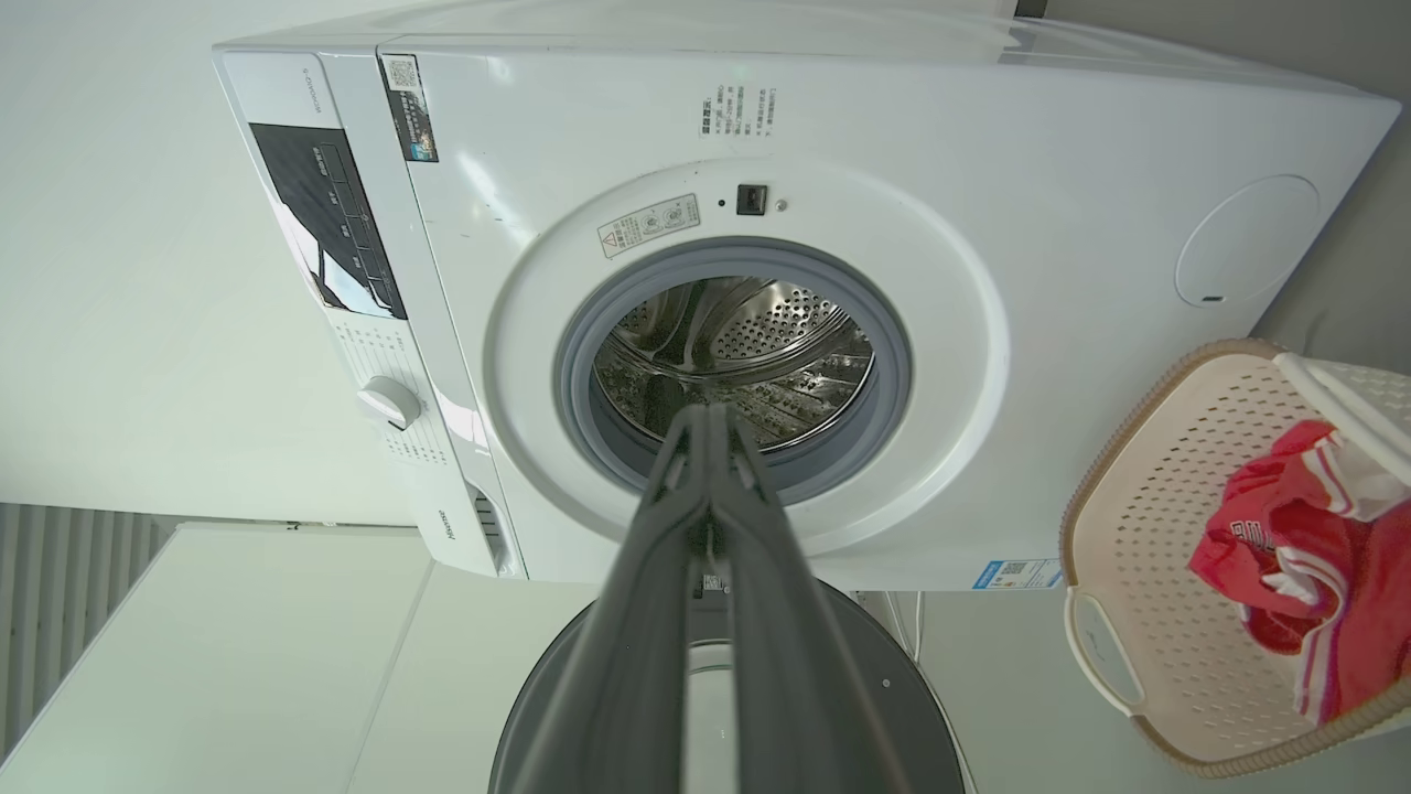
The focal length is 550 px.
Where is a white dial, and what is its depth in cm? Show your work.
Location: (389, 404)
Edges: (368, 382), (410, 424)
Size in pixels = √((410 - 368)² + (424 - 382)²) = 59 px
True size ≈ 5.5 cm
Distance from the camera = focal length × true size / size in pixels = 550 × 5.5 / 59 = 51.3 cm
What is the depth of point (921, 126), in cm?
35.7
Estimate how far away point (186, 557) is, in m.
1.538
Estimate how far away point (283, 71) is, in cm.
35.7
